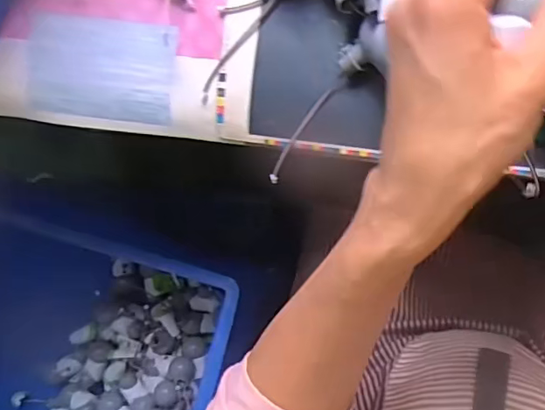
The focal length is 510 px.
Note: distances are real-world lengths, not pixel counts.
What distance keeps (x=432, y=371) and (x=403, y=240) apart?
244mm

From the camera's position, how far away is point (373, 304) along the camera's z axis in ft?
0.778

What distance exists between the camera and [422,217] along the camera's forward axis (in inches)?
7.88

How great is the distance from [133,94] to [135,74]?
0.015 metres

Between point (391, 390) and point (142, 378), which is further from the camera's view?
point (142, 378)

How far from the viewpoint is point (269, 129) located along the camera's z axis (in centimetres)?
36.8

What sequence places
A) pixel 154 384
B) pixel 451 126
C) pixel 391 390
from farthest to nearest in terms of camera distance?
pixel 154 384
pixel 391 390
pixel 451 126

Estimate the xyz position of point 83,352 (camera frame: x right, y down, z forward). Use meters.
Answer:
(-0.293, 0.240, 0.918)

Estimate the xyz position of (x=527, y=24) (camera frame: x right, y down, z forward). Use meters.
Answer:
(0.104, -0.074, 0.193)

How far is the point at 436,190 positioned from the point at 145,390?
745mm

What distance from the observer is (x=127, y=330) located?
86.2 centimetres

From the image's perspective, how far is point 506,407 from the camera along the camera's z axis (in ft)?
1.177

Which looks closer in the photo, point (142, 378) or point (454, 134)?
point (454, 134)

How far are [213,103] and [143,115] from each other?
0.177 ft

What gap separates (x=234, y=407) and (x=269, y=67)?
0.221m

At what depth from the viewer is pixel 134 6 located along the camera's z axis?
394mm

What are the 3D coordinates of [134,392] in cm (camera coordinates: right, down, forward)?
(-19.9, 28.6, 84.4)

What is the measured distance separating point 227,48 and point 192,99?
0.043 m

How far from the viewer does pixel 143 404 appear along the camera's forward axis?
0.821 meters

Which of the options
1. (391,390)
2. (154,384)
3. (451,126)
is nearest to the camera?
(451,126)

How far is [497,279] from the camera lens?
497mm

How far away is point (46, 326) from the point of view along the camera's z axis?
105.5 centimetres

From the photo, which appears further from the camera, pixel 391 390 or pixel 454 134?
pixel 391 390
